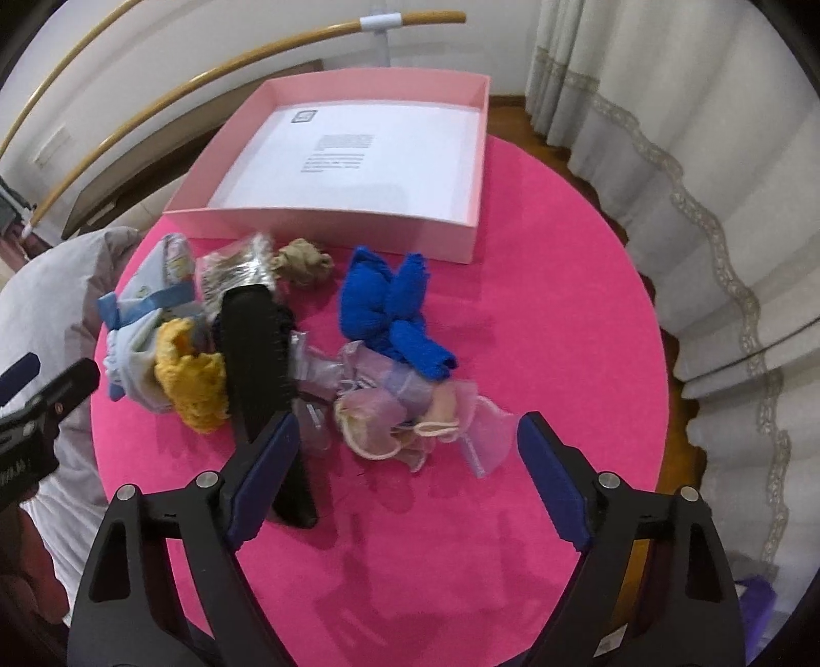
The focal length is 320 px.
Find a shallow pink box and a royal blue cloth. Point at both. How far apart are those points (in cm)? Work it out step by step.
Shallow pink box: pixel (371, 156), depth ≈ 27.3 cm
Royal blue cloth: pixel (380, 309), depth ≈ 18.9 cm
Offset in the image plane ≈ 15.8 cm
Depth offset = 27.3 − 18.9 = 8.4 cm
Straight-line distance = √(offset in the image plane² + depth offset²) = √(15.8² + 8.4²) = 17.9 cm
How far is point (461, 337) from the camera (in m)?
0.211
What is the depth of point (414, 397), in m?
0.156
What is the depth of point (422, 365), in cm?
16.1
